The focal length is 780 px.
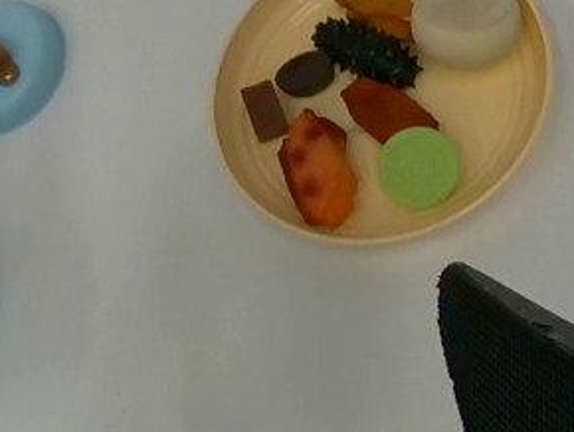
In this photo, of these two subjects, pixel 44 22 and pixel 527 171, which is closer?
pixel 527 171

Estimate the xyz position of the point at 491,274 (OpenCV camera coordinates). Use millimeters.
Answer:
(108, 30, 425)

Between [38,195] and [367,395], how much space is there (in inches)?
10.56

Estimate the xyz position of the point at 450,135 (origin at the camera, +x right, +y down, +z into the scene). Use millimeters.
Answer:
(93, -46, 451)

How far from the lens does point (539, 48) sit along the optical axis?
0.431 m

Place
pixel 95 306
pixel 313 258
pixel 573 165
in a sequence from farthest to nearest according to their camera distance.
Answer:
1. pixel 95 306
2. pixel 313 258
3. pixel 573 165

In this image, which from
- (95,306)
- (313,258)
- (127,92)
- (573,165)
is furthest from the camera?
(127,92)

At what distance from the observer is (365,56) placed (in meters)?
0.463

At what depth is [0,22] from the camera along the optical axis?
0.567 meters

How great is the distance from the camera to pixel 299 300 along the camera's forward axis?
0.454 meters

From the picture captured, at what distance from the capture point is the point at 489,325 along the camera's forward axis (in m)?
0.125

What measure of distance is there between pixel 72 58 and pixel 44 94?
3.5 cm

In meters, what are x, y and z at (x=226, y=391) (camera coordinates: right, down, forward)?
(-0.035, 0.100, 0.452)

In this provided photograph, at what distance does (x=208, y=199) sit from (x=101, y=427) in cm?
15.3

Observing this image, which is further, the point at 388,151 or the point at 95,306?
the point at 95,306

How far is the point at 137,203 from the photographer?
20.02 inches

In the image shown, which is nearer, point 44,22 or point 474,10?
point 474,10

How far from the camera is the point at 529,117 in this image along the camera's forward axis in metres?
0.429

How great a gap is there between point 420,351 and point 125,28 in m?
0.312

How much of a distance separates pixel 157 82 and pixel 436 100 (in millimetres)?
194

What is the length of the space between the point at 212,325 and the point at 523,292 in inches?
6.92

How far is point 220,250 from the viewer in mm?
480

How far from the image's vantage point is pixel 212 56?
0.526m
